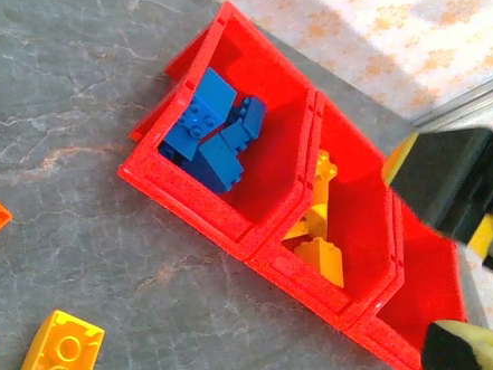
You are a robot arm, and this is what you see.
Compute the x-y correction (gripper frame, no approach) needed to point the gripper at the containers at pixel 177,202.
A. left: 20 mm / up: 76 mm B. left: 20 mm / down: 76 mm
B.
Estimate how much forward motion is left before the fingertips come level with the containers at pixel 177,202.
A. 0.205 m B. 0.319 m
A.
